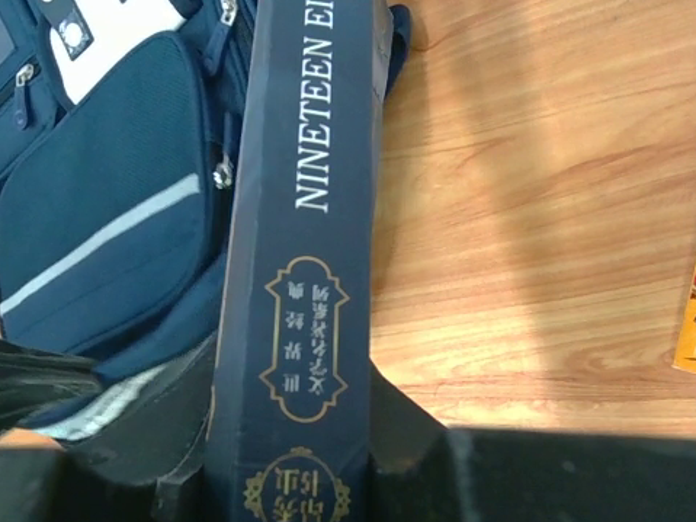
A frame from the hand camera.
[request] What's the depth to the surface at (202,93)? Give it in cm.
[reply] 31.1 centimeters.
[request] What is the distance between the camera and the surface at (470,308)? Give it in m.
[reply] 0.324 meters.
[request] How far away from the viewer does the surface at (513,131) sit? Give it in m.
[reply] 0.317 meters.
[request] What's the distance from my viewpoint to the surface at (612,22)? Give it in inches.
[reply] 11.7 inches.
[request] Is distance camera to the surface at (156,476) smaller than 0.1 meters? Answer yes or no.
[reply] Yes.
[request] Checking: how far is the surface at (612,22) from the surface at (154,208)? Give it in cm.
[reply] 23.6 centimeters.
